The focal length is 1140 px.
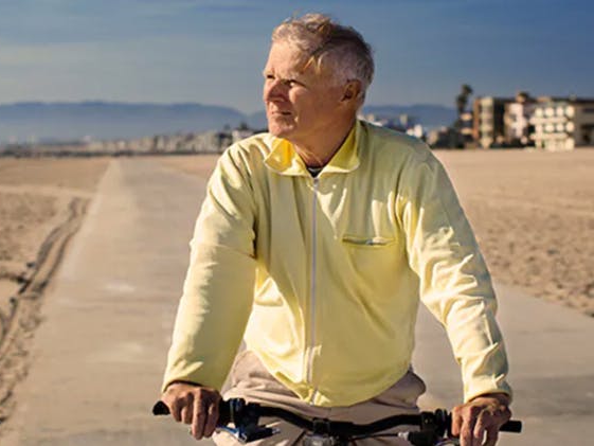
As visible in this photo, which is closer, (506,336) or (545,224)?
(506,336)

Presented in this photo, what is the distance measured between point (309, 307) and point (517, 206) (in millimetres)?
25326

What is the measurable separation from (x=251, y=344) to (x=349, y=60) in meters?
0.70

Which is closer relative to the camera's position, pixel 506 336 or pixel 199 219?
pixel 199 219

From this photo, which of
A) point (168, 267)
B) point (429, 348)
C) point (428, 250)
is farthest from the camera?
point (168, 267)

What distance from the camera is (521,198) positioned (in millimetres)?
30806

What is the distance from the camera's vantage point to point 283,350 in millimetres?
2512

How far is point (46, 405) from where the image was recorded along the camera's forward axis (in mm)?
6380

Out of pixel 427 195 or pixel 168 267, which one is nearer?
pixel 427 195

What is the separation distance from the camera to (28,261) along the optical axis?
48.8ft

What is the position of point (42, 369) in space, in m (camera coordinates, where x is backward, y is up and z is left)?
(-7.43, -0.95, 1.66)

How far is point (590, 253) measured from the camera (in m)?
15.2

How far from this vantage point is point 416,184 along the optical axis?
240cm

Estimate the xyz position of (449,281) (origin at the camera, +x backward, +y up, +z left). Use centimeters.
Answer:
(-234, -12, -32)

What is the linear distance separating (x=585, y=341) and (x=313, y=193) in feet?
19.2

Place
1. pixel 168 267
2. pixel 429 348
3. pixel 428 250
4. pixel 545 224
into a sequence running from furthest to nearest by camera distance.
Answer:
pixel 545 224
pixel 168 267
pixel 429 348
pixel 428 250

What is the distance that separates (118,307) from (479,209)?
1752cm

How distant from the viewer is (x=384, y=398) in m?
2.56

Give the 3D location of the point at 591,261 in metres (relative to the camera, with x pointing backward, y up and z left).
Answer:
(-14.27, -0.48, -3.71)

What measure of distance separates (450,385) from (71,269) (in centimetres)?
727

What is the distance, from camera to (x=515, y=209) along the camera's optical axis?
1020 inches

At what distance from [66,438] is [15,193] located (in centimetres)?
3509

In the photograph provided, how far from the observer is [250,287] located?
244 centimetres
